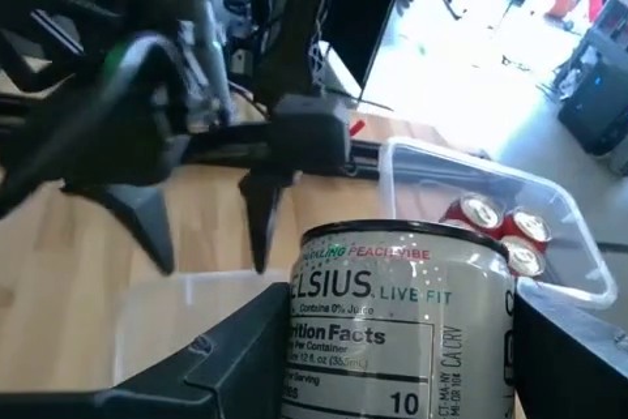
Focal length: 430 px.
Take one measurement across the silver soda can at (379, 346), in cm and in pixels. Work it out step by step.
True span ≈ 4.7 cm
Edges: (289, 339), (511, 357)
Span in pixels = √((511 − 289)² + (357 − 339)²) = 223 px
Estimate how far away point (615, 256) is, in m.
2.344
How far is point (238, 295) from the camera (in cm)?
46.4
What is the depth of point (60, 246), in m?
0.434
